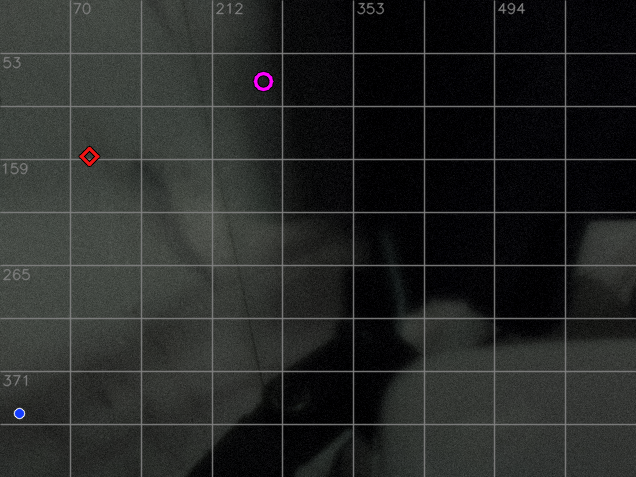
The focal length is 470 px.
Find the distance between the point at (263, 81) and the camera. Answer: 19.9 centimetres.
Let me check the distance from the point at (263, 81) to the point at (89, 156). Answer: 7.6 centimetres.
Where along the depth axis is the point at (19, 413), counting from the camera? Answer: 18.5 centimetres.
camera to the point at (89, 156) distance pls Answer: 17.1 centimetres.
